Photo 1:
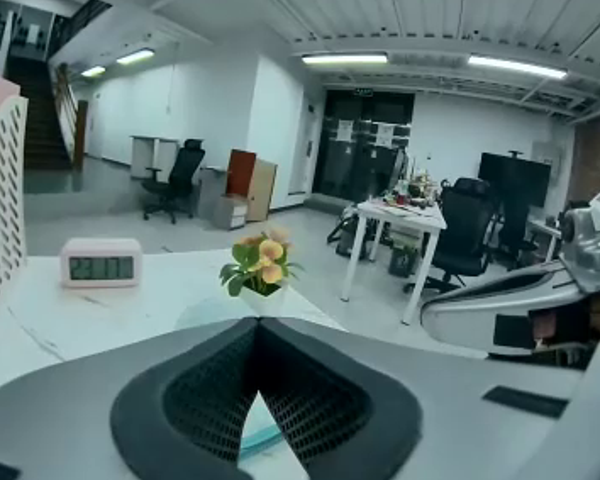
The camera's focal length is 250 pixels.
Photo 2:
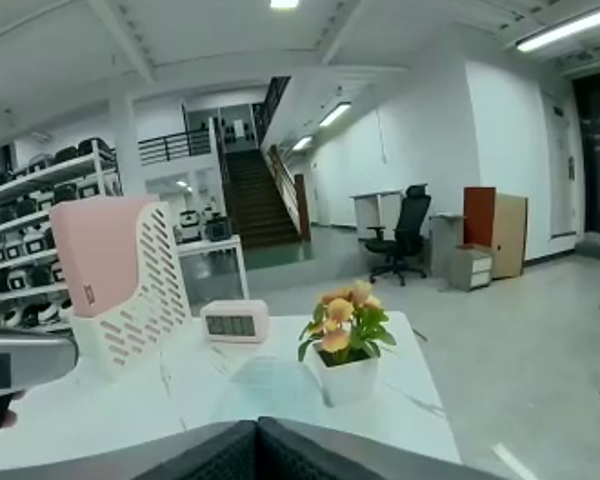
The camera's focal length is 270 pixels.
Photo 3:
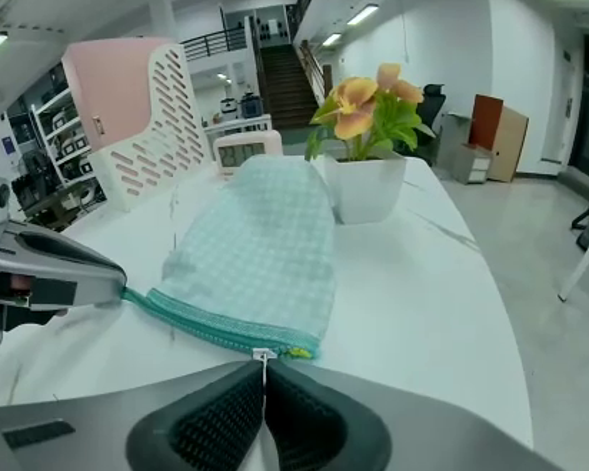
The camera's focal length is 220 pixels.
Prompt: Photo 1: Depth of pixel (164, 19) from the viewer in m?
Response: 2.18 m.

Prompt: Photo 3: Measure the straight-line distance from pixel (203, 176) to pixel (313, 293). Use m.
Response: 0.41 m.

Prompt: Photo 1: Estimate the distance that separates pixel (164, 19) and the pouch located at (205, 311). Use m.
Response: 3.74 m.

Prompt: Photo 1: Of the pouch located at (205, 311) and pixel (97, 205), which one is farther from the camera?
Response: Pixel (97, 205).

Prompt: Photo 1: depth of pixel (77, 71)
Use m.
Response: 3.18 m.

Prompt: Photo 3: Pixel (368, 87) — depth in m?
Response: 0.16 m.

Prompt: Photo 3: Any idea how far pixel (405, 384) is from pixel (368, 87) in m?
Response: 0.21 m.

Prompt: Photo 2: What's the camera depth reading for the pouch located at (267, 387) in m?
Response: 0.28 m.

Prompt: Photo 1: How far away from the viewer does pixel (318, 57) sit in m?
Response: 2.89 m.

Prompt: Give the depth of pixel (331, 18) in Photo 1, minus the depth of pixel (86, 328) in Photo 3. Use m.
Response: 2.33 m.

